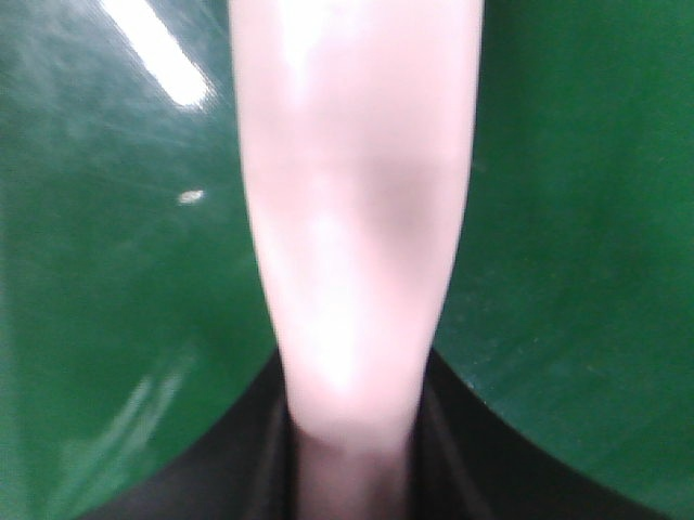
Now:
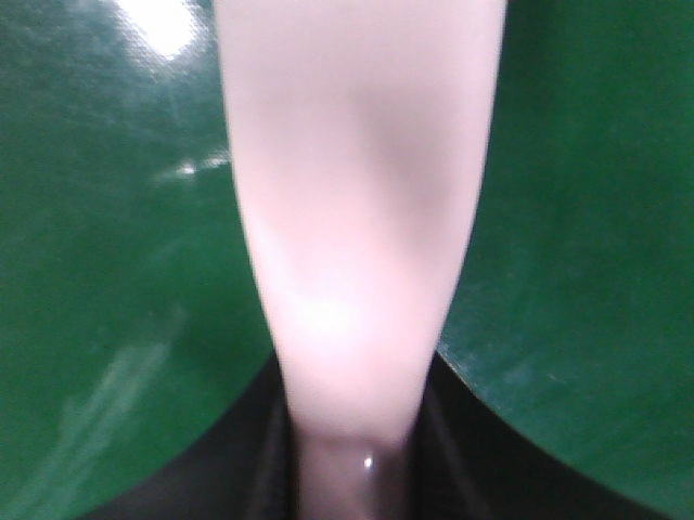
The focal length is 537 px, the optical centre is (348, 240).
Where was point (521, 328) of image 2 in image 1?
[553, 328]
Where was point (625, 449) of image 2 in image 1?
[650, 443]
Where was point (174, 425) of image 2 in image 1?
hidden
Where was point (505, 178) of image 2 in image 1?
[537, 192]
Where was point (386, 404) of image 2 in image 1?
moved
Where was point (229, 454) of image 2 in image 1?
on the gripper
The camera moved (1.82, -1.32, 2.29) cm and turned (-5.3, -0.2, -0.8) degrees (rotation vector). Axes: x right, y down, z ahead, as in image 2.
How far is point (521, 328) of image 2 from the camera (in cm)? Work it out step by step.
In image 1: (553, 328)
Lens distortion: small
Without the rotation = (553, 328) rotated by (5.3, 0.2, 0.8) degrees = (552, 281)
Parallax in y = 281 − 328 = -47 px
Pixels from centre = 281 − 240 = 41 px
Depth = (focal length × move down − pixels from centre × move ahead) ÷ parallax = (537 × (-1.32) − 41 × 2.29) ÷ (-47) = (-708.84 − 93.89) ÷ (-47) = -802.73 ÷ (-47) = 17.1 cm
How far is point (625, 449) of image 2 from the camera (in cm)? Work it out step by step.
In image 1: (650, 443)
Lens distortion: small
Without the rotation = (650, 443) rotated by (5.3, 0.2, 0.8) degrees = (641, 392)
Parallax in y = 392 − 449 = -57 px
Pixels from centre = 392 − 240 = 152 px
Depth = (focal length × move down − pixels from centre × move ahead) ÷ parallax = (537 × (-1.32) − 152 × 2.29) ÷ (-57) = (-708.84 − 348.08) ÷ (-57) = -1056.92 ÷ (-57) = 18.5 cm
